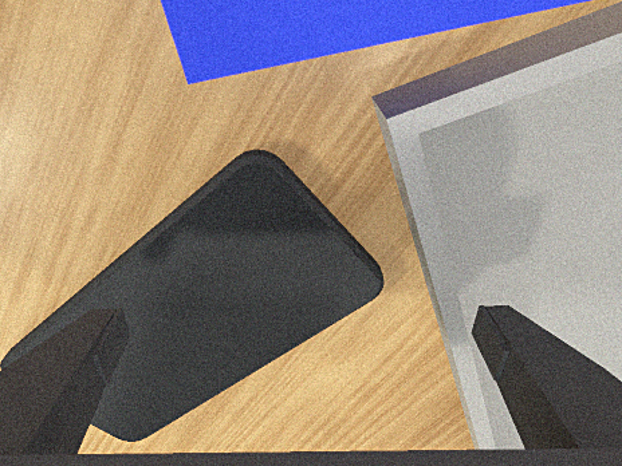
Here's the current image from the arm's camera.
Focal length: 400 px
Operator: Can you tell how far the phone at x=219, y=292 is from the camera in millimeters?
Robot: It's 147 millimeters away.
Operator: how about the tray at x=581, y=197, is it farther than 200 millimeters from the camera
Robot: no
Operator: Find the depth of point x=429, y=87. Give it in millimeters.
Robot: 107 millimeters from the camera.
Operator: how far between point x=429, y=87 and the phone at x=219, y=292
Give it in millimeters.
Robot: Roughly 97 millimeters.
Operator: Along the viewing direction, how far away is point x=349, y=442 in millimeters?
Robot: Point x=349, y=442 sits about 214 millimeters away.
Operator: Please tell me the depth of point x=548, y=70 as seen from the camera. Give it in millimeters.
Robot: Maybe 94 millimeters.
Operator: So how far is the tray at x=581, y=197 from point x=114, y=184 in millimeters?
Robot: 155 millimeters
